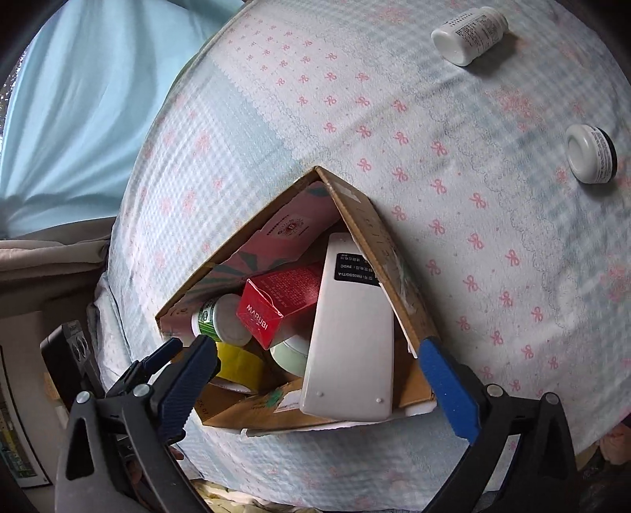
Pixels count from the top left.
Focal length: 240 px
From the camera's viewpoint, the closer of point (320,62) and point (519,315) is point (519,315).
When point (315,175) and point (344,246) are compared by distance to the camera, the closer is point (315,175).
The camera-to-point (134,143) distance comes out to 65.4 cm.
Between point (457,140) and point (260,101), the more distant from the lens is point (260,101).
